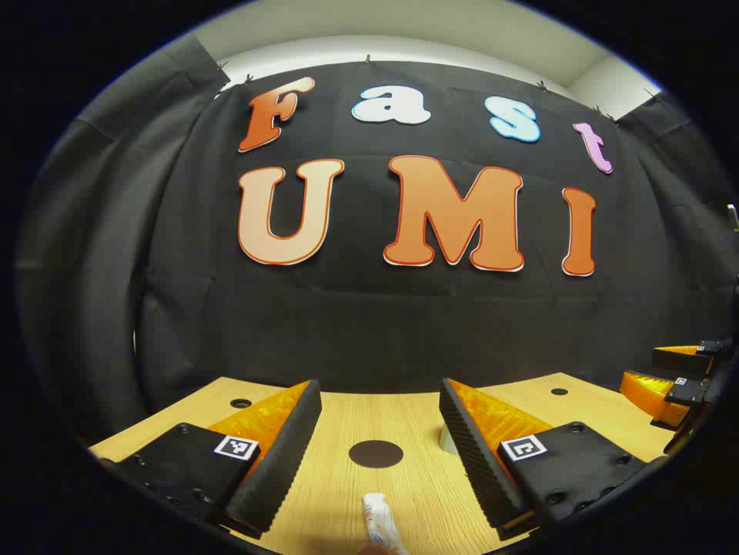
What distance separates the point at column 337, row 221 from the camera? approx. 0.611 m
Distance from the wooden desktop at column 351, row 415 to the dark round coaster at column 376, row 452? approx. 0.158 m
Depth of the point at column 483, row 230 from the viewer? approx. 0.588 m
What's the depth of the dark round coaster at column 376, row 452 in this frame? approx. 0.337 m
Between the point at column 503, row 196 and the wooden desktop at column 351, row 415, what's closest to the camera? the wooden desktop at column 351, row 415
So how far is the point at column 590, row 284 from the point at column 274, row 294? approx. 0.939 m
